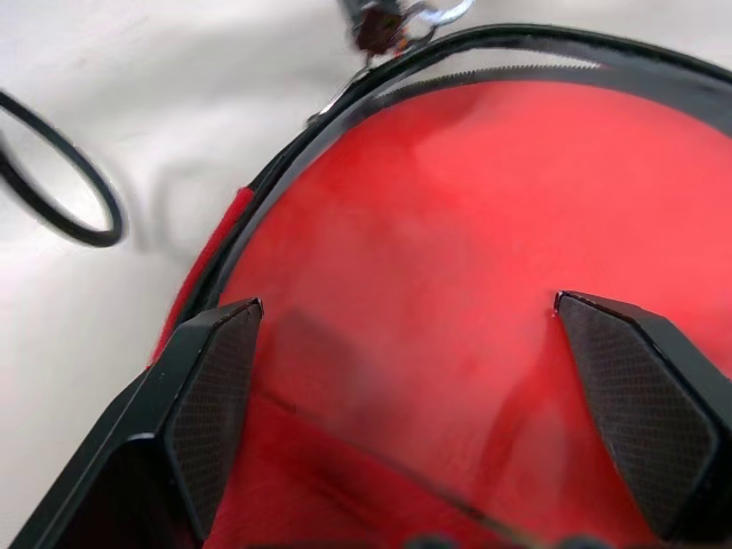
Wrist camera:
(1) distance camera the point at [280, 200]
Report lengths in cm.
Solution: 12.6 cm
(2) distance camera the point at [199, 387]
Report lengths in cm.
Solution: 6.8 cm
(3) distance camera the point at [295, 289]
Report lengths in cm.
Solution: 10.9 cm
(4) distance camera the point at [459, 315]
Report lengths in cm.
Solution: 10.2 cm
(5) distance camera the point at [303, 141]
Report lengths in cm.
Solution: 13.0 cm
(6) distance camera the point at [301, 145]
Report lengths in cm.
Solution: 12.9 cm
